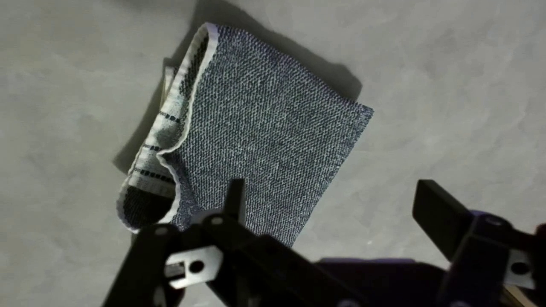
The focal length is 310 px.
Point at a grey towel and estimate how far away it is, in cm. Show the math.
Pixel: (254, 124)
Endpoints: (159, 113), (315, 204)
Size in pixels = √((315 − 159)² + (204 − 113)²) = 181 px
Actual size ≈ 19.7 cm
Distance from the camera = focal length × actual size / size in pixels = 310 × 19.7 / 181 = 33.7 cm
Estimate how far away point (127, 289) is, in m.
0.082
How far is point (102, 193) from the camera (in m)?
0.346
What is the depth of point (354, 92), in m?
0.350
